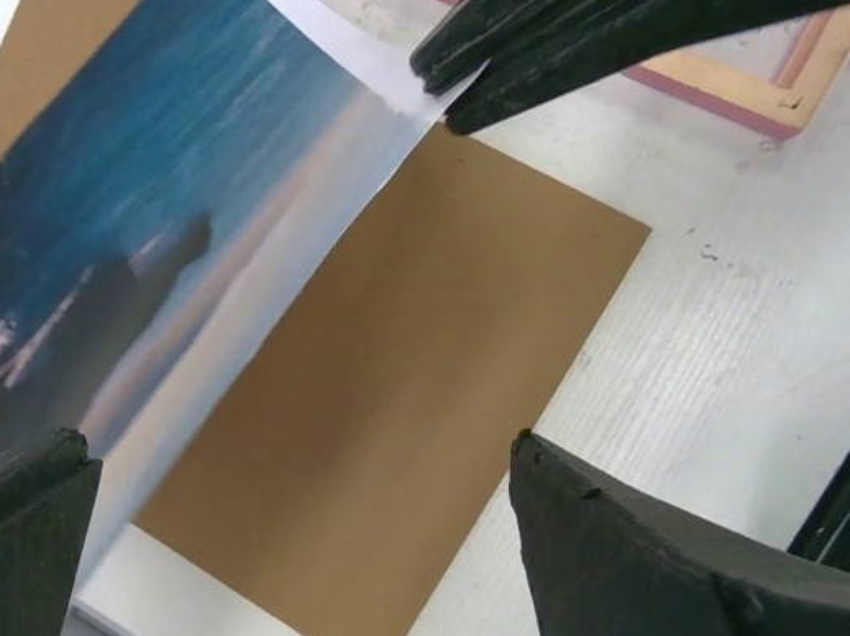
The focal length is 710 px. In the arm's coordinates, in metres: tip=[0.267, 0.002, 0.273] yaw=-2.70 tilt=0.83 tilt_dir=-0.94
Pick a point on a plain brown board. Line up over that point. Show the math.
Plain brown board: at (337, 474)
Going straight down, the gripper lands at: (415, 362)
Error right in the picture ≈ -0.045 m
Error up in the picture ≈ -0.068 m
Picture right, in the arm's axes = (cos(yaw), sin(yaw)) = (cos(-2.70), sin(-2.70)) = (-0.904, -0.427)
Picture up, in the arm's axes = (-sin(yaw), cos(yaw)) = (0.427, -0.904)
Move = error right × picture right + error up × picture up = -0.045 × (-0.904, -0.427) + (-0.068) × (0.427, -0.904) = (0.012, 0.081) m
Target = tip + move = (0.267, 0.002) + (0.012, 0.081) = (0.279, 0.083) m
Distance to move = √(0.012² + 0.081²) = 0.082 m
Lined up to begin with (within 0.02 m)? 0.082 ≥ 0.02, so no
